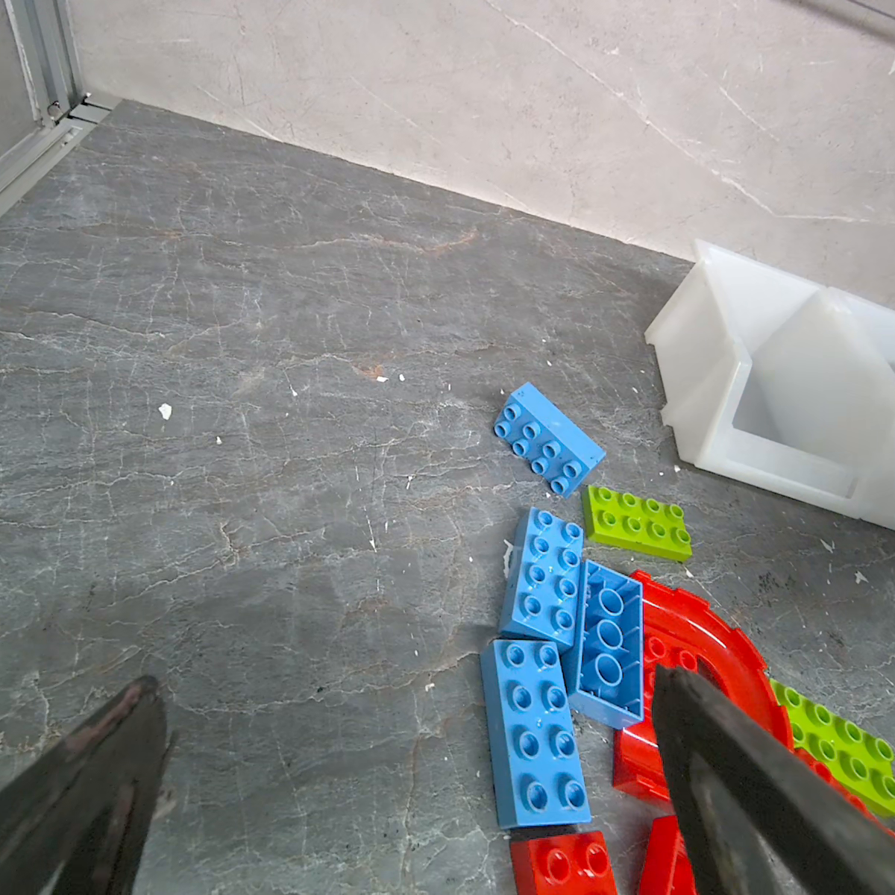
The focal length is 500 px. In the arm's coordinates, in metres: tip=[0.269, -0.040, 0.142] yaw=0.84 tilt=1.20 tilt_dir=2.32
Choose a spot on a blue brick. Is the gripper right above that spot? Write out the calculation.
Blue brick: at (538, 778)
Where the gripper would land: (331, 813)
Offset right in the picture ≈ 0.080 m
Offset up in the picture ≈ 0.010 m
Picture right, in the arm's axes = (cos(yaw), sin(yaw)) = (cos(0.84), sin(0.84)) = (0.667, 0.745)
Picture up, in the arm's axes = (-sin(yaw), cos(yaw)) = (-0.745, 0.667)
Move = offset right × picture right + offset up × picture up = 0.080 × (0.667, 0.745) + 0.010 × (-0.745, 0.667) = (0.046, 0.066) m
Target = tip + move = (0.269, -0.040) + (0.046, 0.066) = (0.315, 0.026) m
Length of the move = √(0.046² + 0.066²) = 0.080 m
Lined up (within 0.02 m)? 0.080 ≥ 0.02, so no
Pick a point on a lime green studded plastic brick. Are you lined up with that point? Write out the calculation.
Lime green studded plastic brick: at (857, 756)
Where the gripper would land: (331, 813)
Offset right in the picture ≈ 0.258 m
Offset up in the picture ≈ 0.024 m
Picture right, in the arm's axes = (cos(yaw), sin(yaw)) = (cos(0.84), sin(0.84)) = (0.667, 0.745)
Picture up, in the arm's axes = (-sin(yaw), cos(yaw)) = (-0.745, 0.667)
Move = offset right × picture right + offset up × picture up = 0.258 × (0.667, 0.745) + 0.024 × (-0.745, 0.667) = (0.154, 0.208) m
Target = tip + move = (0.269, -0.040) + (0.154, 0.208) = (0.423, 0.168) m
Length of the move = √(0.154² + 0.208²) = 0.259 m
Lined up (within 0.02 m)? 0.259 ≥ 0.02, so no
